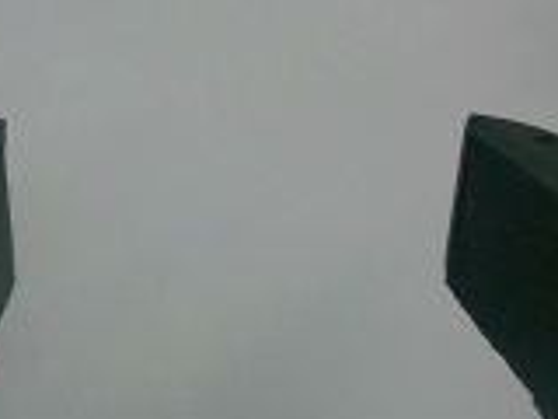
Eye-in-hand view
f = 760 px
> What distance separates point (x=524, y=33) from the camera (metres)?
The camera is 0.318m from point (x=524, y=33).
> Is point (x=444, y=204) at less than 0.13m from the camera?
No
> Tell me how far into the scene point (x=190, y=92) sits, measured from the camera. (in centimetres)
About 26.0cm from the camera.
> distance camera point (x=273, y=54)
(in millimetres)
About 284mm from the camera.
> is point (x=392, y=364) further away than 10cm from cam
Yes
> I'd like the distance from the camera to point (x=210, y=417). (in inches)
About 6.9in.
